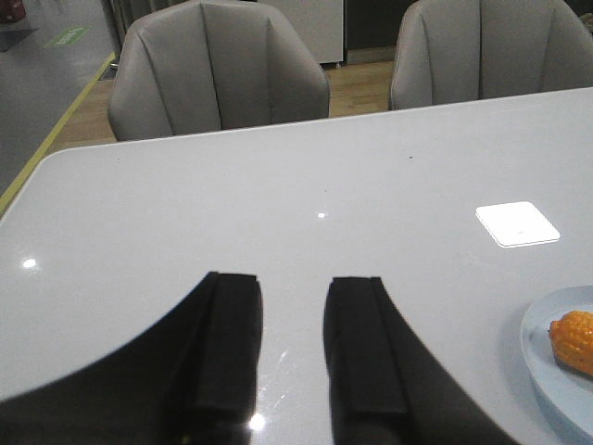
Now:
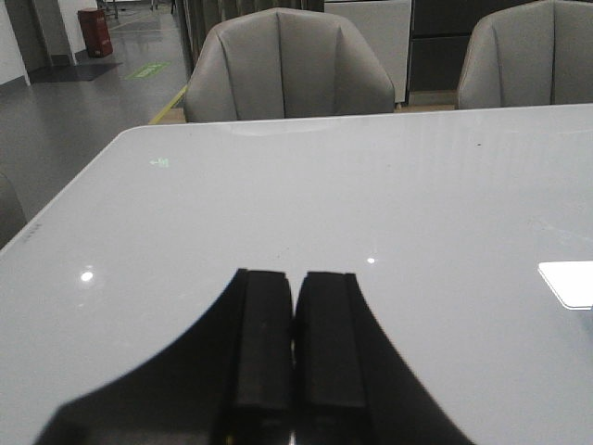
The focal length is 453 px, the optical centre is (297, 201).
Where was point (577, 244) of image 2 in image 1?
[499, 281]
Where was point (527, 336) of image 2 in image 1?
hidden
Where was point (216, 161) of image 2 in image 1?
[148, 195]
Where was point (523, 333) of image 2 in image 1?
hidden
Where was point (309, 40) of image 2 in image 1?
[237, 34]
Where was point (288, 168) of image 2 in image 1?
[224, 200]
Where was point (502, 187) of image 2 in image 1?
[432, 213]
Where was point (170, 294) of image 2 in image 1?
hidden
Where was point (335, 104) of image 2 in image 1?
[271, 99]
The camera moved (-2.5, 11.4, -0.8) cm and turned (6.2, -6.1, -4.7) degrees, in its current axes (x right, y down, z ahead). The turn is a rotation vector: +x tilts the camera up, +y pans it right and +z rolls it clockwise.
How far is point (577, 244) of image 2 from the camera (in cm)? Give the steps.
Match in image 1: (499, 281)
Lens distortion: small
Without the rotation = (499, 281) rotated by (-6.2, 6.1, 4.7) degrees = (557, 359)
Disparity in y = 359 - 244 = 115 px
Pixels from centre = 359 - 201 = 158 px
Depth = (focal length × move down - pixels from centre × move ahead) / disparity = (453 × 11.4 - 158 × (-0.8)) / 115 = (5164.2 - (-126.4)) / 115 = 5290.6 / 115 = 46.0 cm
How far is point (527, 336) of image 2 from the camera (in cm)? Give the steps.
Match in image 1: hidden, so can't triangulate
Depth ≈ 35.9 cm
